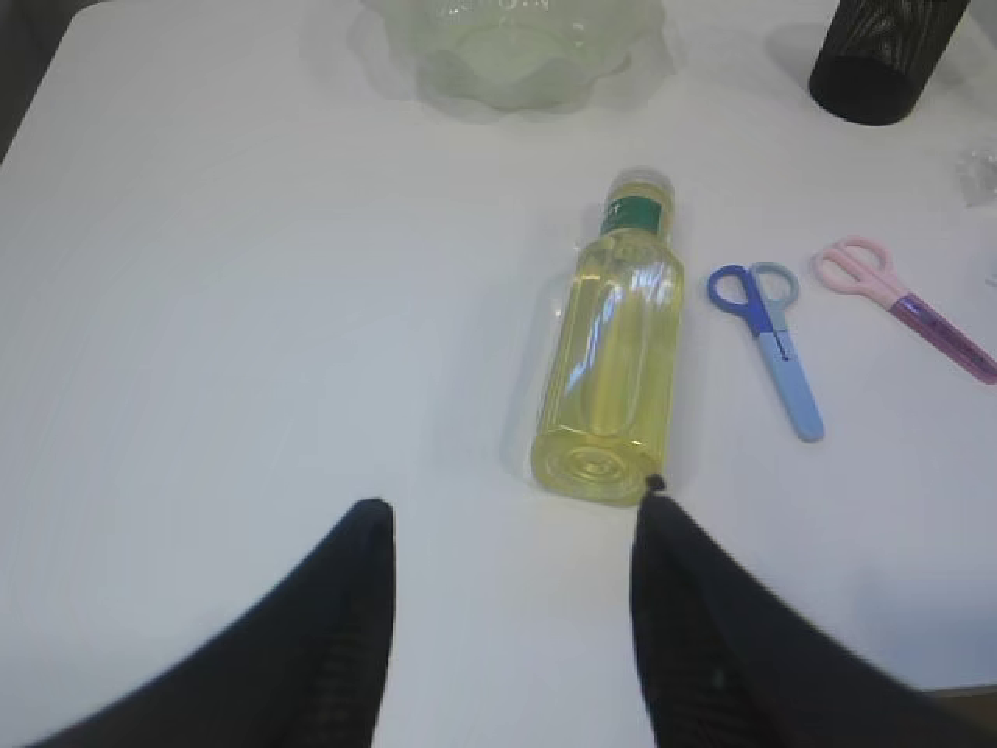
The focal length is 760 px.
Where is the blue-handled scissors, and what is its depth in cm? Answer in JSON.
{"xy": [764, 312], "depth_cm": 45.1}
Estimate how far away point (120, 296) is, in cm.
45.4
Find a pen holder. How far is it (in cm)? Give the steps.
Pixel: (884, 45)
Endpoints: (831, 28), (931, 70)
Size in the image = sqrt((931 - 831)^2 + (70 - 28)^2) = 108 px
True size: about 7.5 cm
Distance from the camera = focal length * true size / size in the image = 760 * 7.5 / 108 = 52.8 cm
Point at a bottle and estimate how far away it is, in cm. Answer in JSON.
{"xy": [600, 440], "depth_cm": 34.4}
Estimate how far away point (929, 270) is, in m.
0.484
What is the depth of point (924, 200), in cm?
52.4
